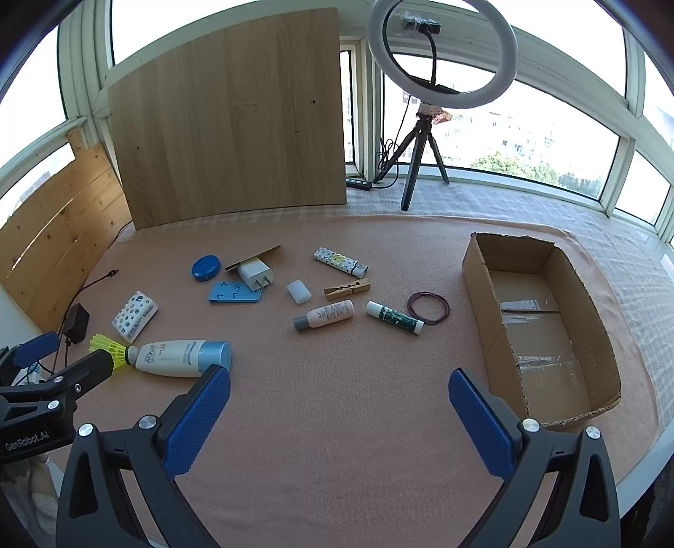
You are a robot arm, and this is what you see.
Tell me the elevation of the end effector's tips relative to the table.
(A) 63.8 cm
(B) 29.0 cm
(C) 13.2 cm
C
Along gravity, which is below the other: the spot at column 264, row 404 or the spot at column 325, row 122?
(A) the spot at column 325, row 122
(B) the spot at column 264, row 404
B
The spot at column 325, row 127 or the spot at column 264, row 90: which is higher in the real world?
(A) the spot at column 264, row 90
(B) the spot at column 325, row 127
A
